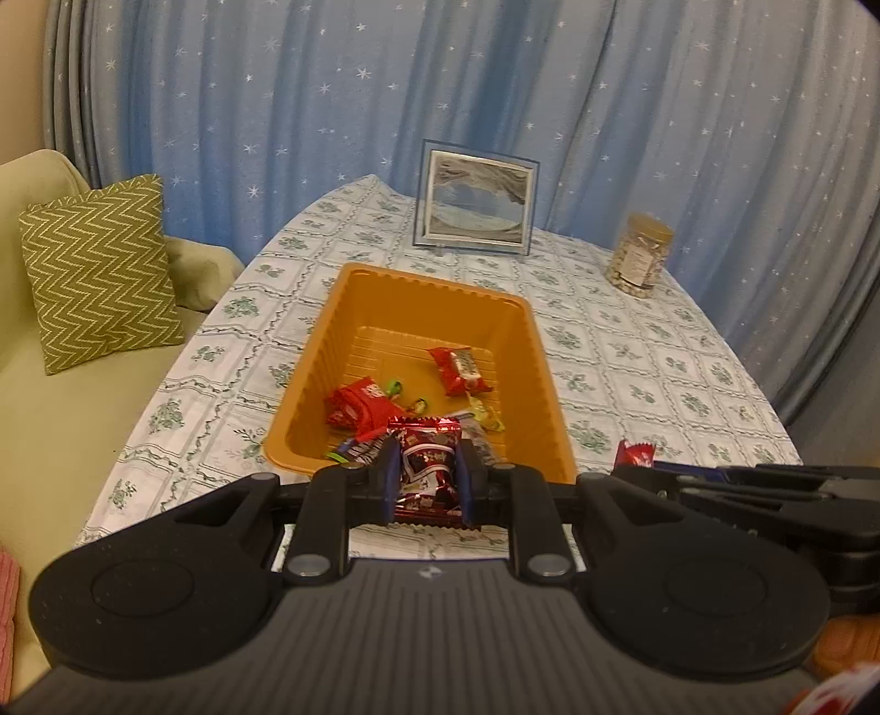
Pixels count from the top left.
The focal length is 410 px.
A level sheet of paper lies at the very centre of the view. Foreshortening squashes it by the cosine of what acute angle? About 51°
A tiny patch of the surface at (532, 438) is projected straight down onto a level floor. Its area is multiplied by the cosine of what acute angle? About 75°
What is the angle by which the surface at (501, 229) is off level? About 68°
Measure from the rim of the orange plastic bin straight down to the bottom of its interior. About 6.3 cm
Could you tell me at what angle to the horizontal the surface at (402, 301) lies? About 74°
